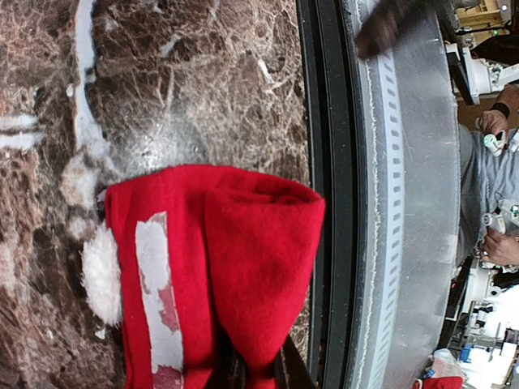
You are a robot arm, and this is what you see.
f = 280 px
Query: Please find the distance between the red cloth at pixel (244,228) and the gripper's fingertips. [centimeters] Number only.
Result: 4.7
